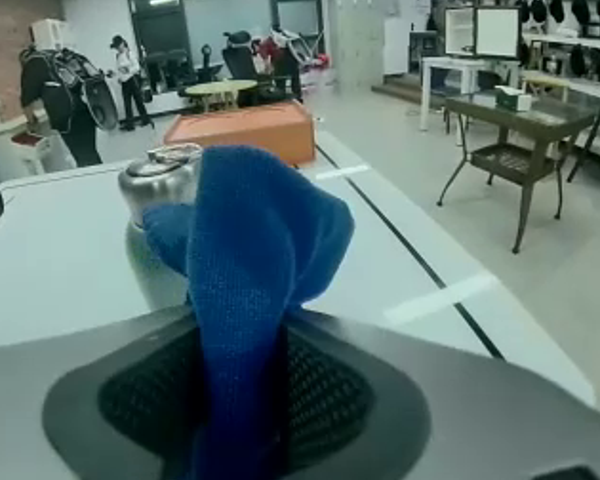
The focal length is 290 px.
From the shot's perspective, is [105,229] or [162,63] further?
[162,63]

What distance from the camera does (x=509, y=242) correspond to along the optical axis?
58.65 inches

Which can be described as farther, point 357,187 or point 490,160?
point 490,160

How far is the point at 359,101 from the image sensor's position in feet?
12.873

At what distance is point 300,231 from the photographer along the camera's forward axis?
0.337 ft

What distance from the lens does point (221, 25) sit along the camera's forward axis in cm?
356.4

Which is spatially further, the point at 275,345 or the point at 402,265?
the point at 402,265

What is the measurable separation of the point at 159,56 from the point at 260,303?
5.017 metres

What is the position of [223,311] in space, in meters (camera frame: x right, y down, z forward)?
(-0.023, 0.023, 0.090)

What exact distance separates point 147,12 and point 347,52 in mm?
3381

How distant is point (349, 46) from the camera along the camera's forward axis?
4.058 metres

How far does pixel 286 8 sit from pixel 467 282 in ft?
16.691

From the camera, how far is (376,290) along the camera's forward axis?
0.840 feet

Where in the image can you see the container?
(157, 185)

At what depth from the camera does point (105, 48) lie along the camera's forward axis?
10.583 ft

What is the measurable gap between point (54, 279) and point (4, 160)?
2.643 metres

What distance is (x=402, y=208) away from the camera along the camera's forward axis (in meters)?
0.346

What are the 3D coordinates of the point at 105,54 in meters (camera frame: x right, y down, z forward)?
(-3.079, -2.863, 3.269)

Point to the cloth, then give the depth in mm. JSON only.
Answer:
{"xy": [246, 254], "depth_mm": 93}
